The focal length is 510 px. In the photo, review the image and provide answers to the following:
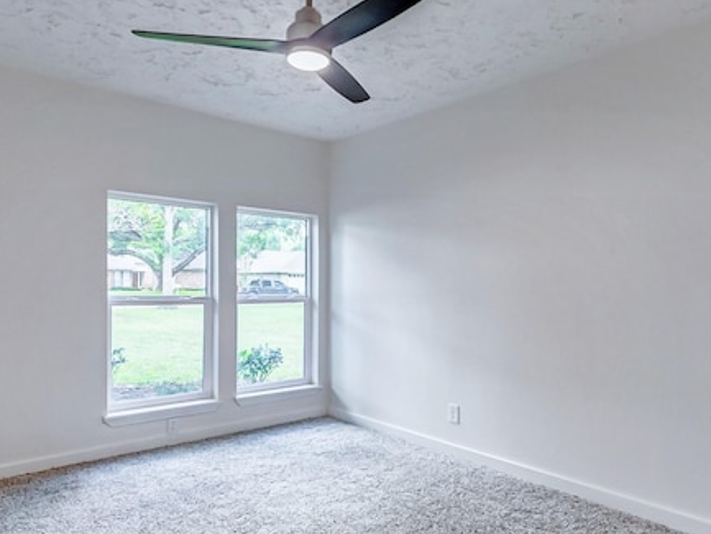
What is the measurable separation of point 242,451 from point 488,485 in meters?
1.72

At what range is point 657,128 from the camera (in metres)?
2.59

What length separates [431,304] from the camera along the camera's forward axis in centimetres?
372

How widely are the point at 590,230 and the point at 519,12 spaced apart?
120 centimetres

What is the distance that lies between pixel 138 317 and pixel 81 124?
4.44ft

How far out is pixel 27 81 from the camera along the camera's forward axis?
10.8 feet

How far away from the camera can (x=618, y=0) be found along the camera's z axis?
2.34 metres

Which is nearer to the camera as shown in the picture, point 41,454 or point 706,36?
point 706,36

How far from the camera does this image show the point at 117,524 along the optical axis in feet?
8.21

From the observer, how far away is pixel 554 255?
2995 mm

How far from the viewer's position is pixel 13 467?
124 inches

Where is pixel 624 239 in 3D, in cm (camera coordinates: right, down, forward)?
(145, -15, 269)

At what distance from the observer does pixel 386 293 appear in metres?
4.09

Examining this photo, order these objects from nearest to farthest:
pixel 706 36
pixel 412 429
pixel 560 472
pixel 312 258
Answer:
pixel 706 36 → pixel 560 472 → pixel 412 429 → pixel 312 258

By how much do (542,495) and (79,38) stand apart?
141 inches

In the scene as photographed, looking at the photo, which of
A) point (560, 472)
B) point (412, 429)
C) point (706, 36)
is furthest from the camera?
point (412, 429)

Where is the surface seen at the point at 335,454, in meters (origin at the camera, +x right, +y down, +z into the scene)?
(-0.14, 1.32, 3.54)

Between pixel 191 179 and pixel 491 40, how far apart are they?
2.34 metres

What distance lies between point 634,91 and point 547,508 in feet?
7.46

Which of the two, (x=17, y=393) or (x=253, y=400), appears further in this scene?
(x=253, y=400)

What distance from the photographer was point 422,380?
3769 millimetres

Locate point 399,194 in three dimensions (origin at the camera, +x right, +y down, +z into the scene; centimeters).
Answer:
(35, -56, 402)

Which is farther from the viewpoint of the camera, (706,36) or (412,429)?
(412,429)
